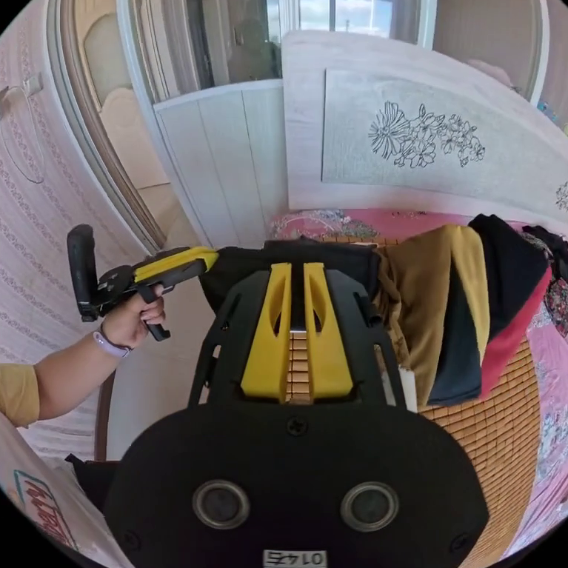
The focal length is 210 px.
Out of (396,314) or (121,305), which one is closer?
(121,305)

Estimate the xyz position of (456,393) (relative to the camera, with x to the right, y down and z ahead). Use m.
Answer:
(0.260, 0.178, 0.227)

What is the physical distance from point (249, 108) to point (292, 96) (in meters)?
0.180

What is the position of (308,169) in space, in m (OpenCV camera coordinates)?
(0.063, -0.306, 0.500)

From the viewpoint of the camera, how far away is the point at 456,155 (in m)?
0.378

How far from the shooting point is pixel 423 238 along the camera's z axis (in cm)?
29.9

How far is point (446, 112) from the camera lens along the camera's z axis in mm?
298

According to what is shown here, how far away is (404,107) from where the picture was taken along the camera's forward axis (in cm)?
32.2

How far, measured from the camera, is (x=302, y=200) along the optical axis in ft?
1.919

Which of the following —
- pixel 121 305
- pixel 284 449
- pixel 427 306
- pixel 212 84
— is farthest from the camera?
pixel 212 84

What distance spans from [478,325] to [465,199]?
559 mm

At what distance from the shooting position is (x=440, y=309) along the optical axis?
244mm

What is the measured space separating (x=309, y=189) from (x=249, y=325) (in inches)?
21.94

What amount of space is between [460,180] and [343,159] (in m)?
0.392

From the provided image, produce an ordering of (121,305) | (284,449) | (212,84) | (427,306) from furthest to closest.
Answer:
(212,84) > (427,306) > (121,305) > (284,449)

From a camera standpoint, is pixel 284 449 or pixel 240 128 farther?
pixel 240 128

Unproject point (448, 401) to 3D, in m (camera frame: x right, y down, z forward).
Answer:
(0.254, 0.195, 0.237)

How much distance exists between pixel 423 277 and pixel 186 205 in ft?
2.829

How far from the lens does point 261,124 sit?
1.642ft

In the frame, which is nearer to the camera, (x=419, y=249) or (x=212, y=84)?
(x=419, y=249)

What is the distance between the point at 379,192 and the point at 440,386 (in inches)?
20.38

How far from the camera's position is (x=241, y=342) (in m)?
0.074

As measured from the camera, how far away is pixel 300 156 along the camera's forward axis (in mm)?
474
